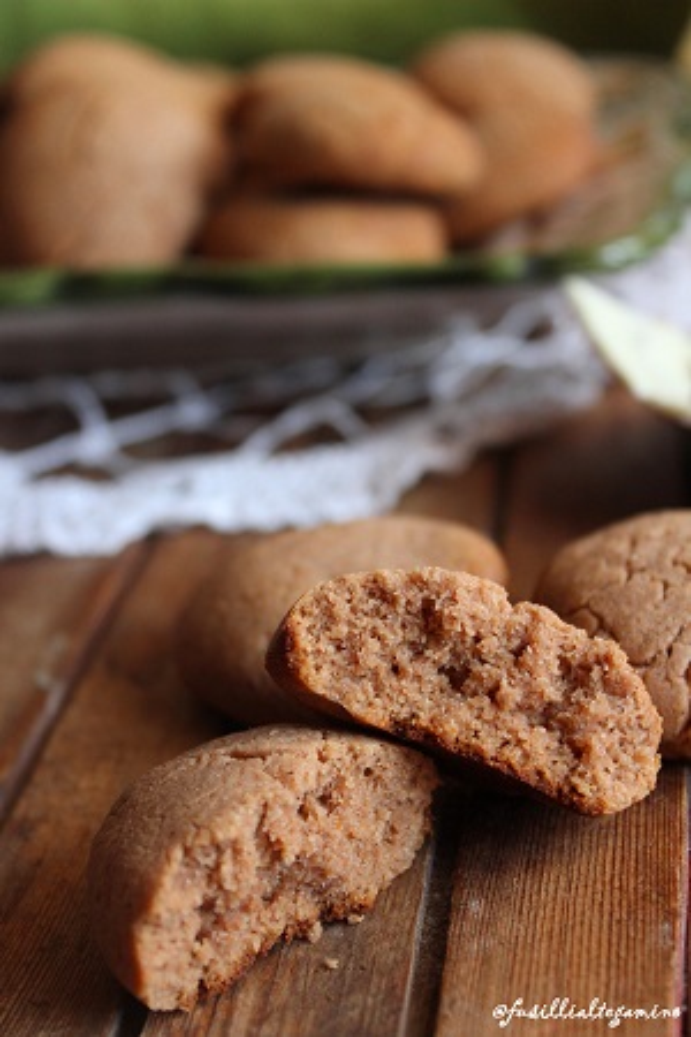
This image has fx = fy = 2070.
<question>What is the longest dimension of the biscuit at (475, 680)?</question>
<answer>6.2 cm</answer>
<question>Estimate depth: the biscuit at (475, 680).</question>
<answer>33.1 cm</answer>
